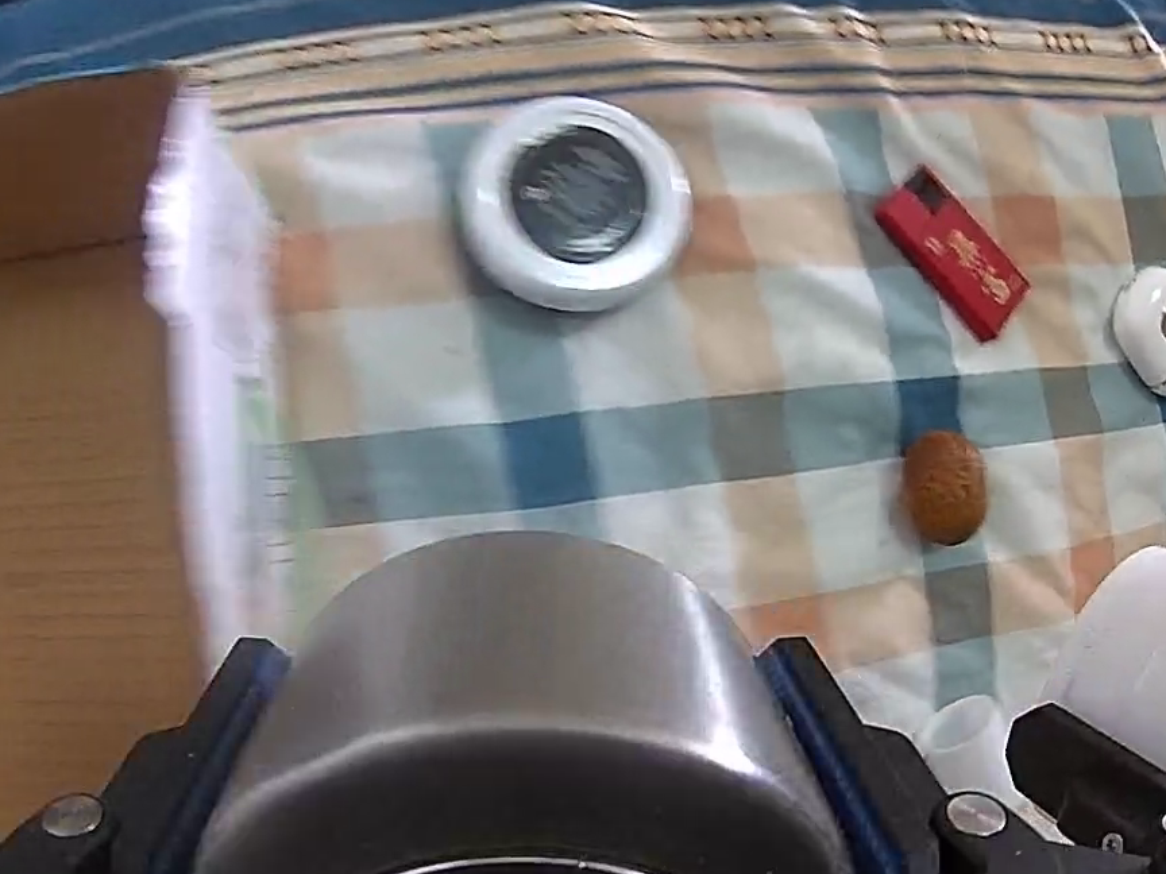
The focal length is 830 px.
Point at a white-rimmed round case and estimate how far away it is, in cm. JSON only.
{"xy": [575, 202], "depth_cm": 27.5}
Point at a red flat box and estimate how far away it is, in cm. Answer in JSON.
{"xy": [953, 250], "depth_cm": 27.9}
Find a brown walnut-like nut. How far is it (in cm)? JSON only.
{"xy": [946, 486], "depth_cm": 26.6}
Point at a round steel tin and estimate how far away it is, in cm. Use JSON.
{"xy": [514, 809], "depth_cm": 6.8}
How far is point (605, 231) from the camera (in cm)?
27.5
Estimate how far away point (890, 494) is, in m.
0.277
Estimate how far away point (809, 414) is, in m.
0.277
